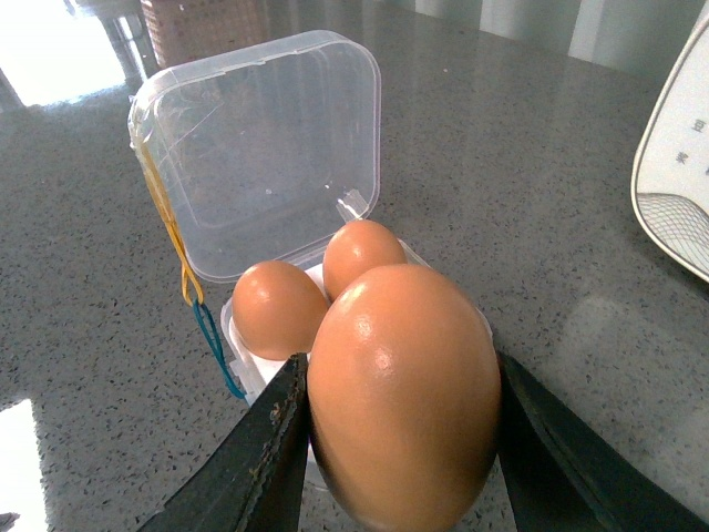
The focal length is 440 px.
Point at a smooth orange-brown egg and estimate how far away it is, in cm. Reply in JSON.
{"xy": [404, 371], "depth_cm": 7.9}
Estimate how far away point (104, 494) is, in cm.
18.4
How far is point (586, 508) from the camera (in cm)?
6.2
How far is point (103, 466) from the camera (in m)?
0.192
